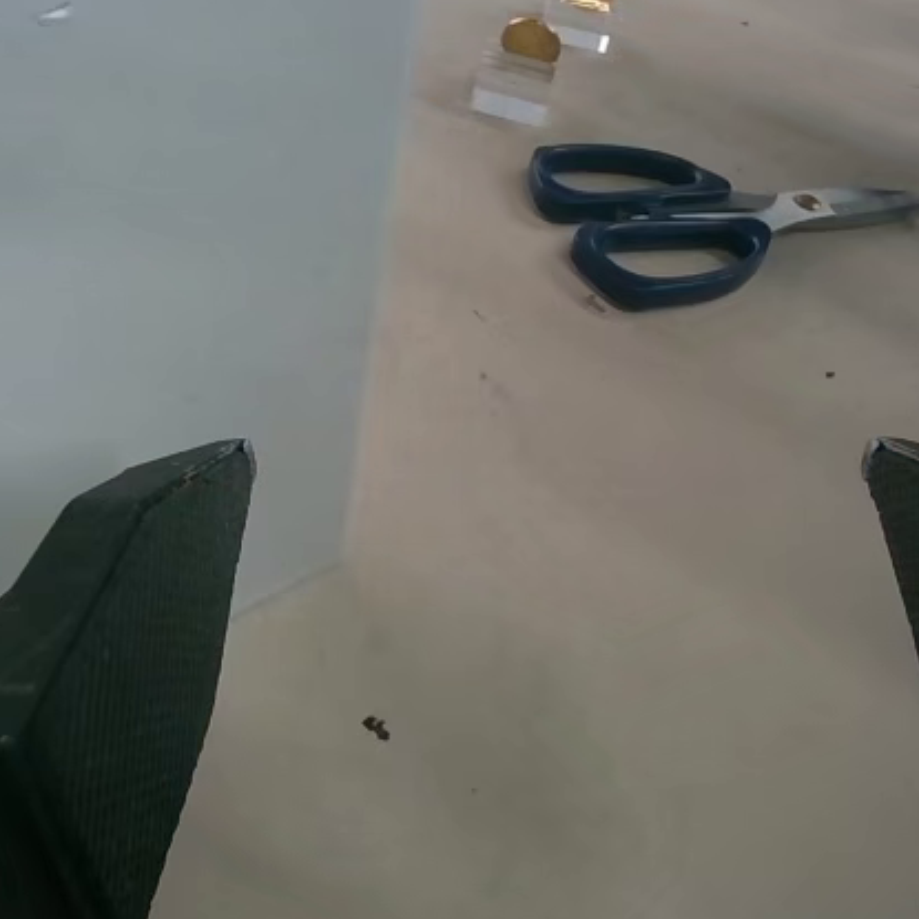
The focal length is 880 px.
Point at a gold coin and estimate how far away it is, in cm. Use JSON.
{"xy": [528, 38], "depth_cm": 32.4}
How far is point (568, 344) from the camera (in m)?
0.249
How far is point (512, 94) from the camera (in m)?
0.326
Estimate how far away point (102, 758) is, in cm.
6.4
